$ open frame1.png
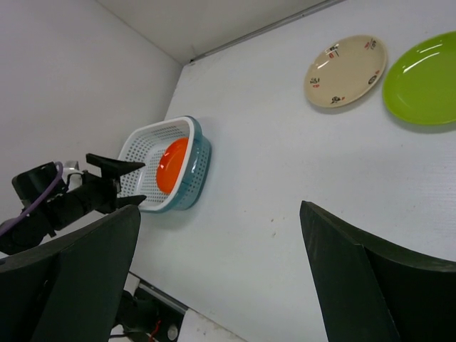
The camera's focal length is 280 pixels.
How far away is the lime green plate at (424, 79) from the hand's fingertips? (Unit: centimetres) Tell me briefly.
The lime green plate at (424, 79) is 42.2 cm away.

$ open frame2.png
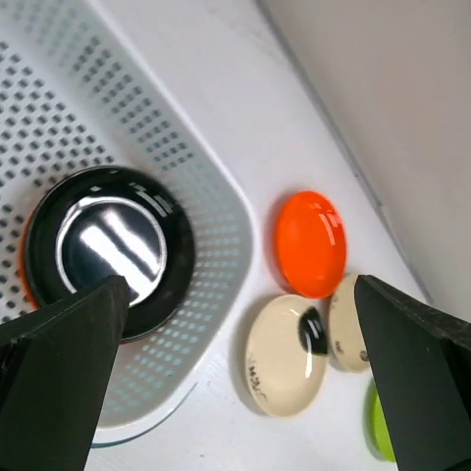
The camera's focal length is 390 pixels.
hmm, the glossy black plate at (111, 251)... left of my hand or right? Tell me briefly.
Confirmed: left.

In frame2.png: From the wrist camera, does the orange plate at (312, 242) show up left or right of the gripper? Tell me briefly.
Right, I think.

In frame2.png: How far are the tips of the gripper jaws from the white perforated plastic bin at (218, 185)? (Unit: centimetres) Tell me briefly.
About 22.9 cm straight-line.

